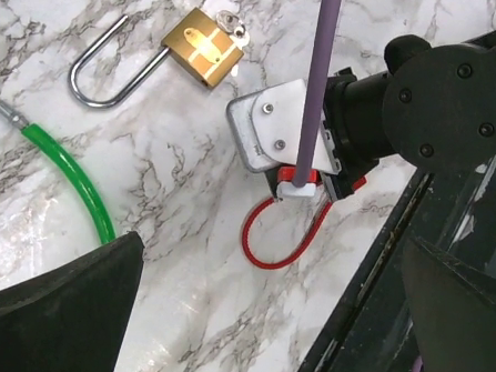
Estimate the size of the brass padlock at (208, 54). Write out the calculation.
Physical span ≈ 5.7 cm
Opposite edges: (178, 24), (228, 73)
Apparent span = √((228 - 178)² + (73 - 24)²) = 70 px
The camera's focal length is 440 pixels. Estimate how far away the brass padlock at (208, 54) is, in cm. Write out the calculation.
Distance = focal length · physical span / apparent span = 440 · 5.7 / 70 = 35.8 cm
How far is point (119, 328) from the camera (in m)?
0.131
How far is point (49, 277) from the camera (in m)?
0.105
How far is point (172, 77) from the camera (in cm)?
37.4
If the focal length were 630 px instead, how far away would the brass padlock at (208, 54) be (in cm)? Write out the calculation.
Distance = focal length · physical span / apparent span = 630 · 5.7 / 70 = 51.3 cm
